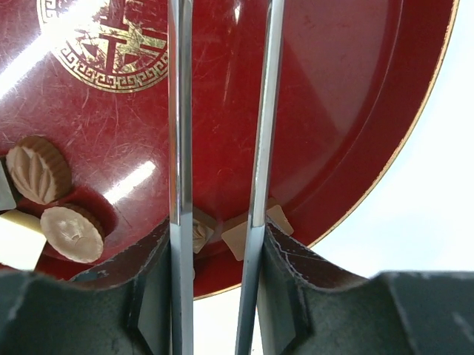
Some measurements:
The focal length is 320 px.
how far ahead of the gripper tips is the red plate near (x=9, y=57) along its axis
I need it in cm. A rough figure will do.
6
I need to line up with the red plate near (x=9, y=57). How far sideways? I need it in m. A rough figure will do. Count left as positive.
0.10
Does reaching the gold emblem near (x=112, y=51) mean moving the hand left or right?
left
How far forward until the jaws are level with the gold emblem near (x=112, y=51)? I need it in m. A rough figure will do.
0.06
